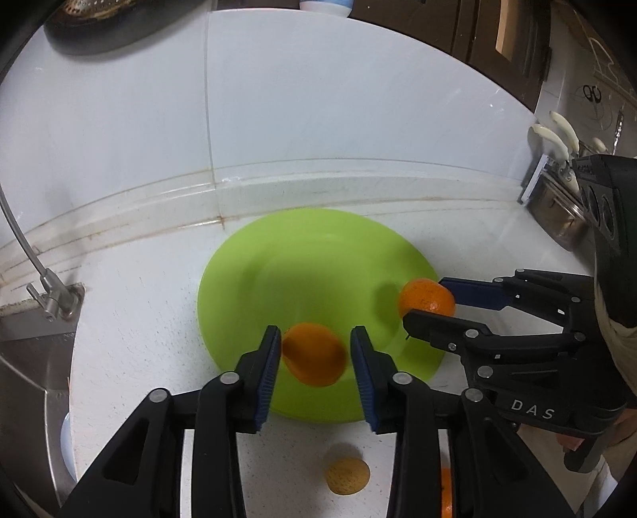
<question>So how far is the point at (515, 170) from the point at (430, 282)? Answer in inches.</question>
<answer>My estimate is 21.5 inches.</answer>
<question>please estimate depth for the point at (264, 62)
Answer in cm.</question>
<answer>17.2 centimeters.</answer>
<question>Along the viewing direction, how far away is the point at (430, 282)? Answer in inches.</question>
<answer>6.0 inches, roughly.</answer>
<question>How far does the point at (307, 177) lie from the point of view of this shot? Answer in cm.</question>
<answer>Approximately 28.3 centimeters.</answer>
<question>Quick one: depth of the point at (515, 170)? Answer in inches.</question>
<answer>16.2 inches, roughly.</answer>
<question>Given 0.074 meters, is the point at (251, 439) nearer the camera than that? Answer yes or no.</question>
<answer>no</answer>
